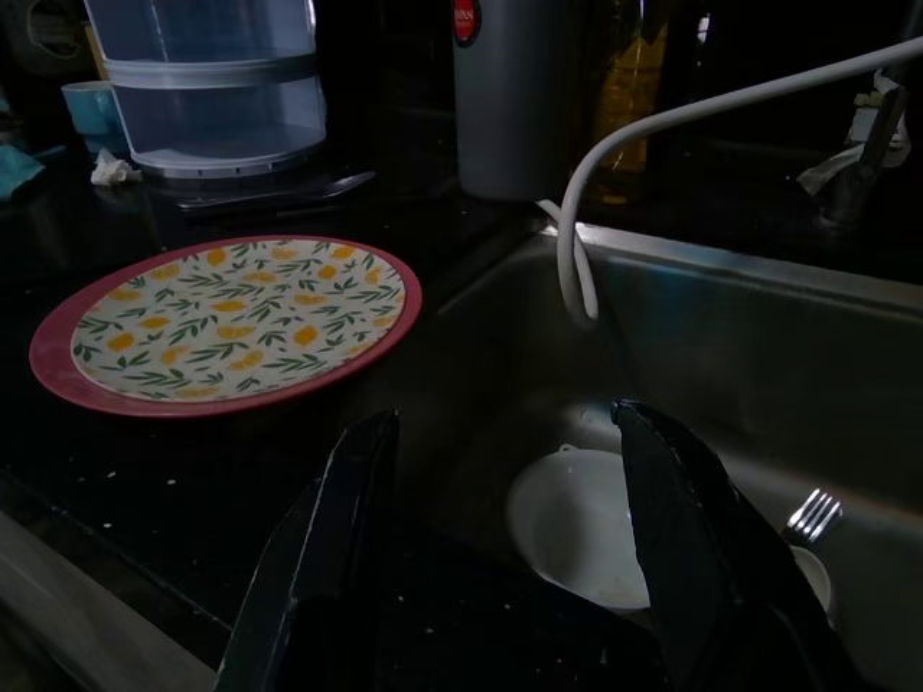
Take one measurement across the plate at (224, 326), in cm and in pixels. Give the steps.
True span ≈ 20.5 cm
Edges: (29, 359), (420, 294)
Span in pixels = √((420 - 29)² + (359 - 294)²) = 396 px
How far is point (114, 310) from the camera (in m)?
0.347
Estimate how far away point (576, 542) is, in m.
0.467
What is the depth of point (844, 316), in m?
0.434
